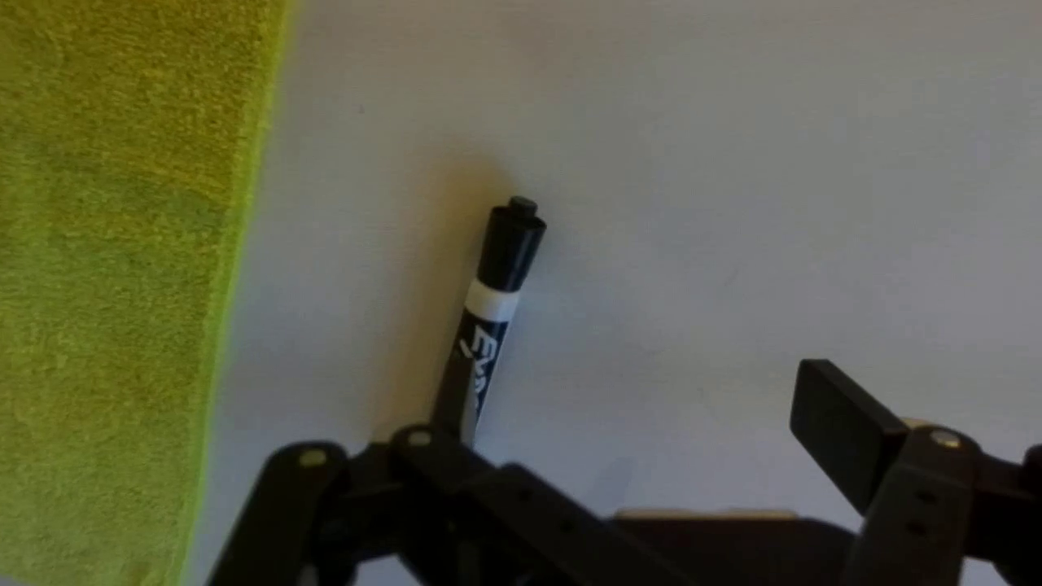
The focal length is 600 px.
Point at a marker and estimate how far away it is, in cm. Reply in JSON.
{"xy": [515, 229], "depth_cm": 18.5}
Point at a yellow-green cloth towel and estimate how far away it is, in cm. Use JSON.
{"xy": [135, 76], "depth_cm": 18.3}
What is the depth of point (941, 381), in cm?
22.0
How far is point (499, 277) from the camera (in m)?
0.193
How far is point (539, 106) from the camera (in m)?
0.185
